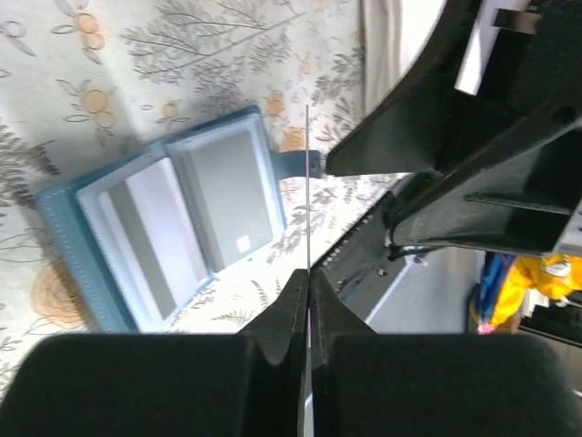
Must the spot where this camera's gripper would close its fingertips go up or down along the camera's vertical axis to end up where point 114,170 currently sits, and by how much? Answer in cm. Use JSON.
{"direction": "up", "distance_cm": 4.4}

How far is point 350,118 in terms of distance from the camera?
1.251 feet

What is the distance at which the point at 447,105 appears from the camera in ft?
0.62

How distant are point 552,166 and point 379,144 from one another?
0.252ft

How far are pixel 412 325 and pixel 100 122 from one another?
52.5 centimetres

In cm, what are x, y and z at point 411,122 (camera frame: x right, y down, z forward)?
(5.9, -4.7, 18.9)

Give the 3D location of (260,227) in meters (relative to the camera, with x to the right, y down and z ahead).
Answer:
(-0.022, 0.006, 0.288)

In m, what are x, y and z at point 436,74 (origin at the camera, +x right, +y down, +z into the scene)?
(0.075, -0.075, 0.198)

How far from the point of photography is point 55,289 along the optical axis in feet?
0.68

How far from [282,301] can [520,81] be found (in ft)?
0.53

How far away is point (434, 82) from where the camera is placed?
18.6cm

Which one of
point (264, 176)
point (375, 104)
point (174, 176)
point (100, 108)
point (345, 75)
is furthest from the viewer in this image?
point (375, 104)

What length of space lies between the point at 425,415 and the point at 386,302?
1.644 ft

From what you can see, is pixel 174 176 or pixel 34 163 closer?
pixel 34 163

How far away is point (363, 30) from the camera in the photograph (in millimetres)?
372

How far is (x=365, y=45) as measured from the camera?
14.91 inches

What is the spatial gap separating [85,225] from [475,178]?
17.8cm

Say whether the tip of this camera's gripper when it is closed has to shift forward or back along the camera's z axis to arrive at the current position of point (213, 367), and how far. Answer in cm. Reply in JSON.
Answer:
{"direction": "back", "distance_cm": 11.7}

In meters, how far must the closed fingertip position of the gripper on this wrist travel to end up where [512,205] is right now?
0.09

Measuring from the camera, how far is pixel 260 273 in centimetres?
32.0

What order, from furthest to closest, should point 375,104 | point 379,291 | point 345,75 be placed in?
point 379,291 → point 375,104 → point 345,75

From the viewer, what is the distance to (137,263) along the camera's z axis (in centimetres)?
21.7

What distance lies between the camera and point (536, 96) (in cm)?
17.3

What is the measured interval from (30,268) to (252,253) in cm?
13.5

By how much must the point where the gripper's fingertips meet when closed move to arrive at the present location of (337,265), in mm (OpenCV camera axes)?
(41, 28, 256)

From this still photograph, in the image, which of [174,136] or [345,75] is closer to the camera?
[174,136]

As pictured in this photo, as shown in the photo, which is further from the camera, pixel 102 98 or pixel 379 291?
pixel 379 291
